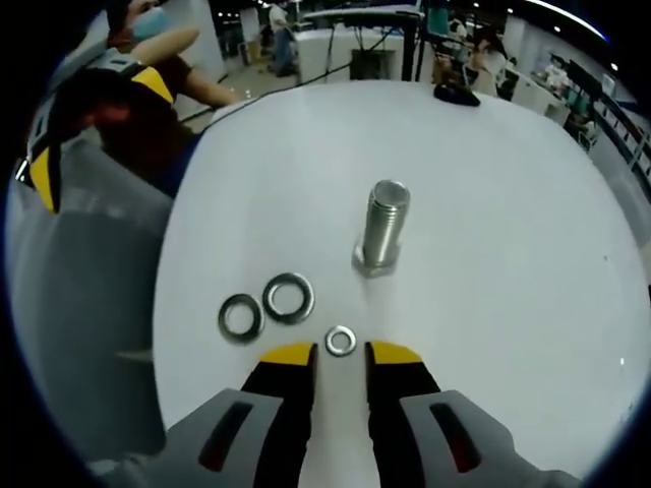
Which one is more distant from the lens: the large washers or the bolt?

Looking at the large washers and the bolt, the one further back is the large washers.

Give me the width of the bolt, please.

A gripper closing on the bolt needs an opening of about 18 millimeters.

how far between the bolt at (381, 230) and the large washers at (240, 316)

The Euclidean distance from the bolt to the large washers measures 109 millimeters.

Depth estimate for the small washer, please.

Along the camera's viewing axis, the small washer is 126 millimeters out.

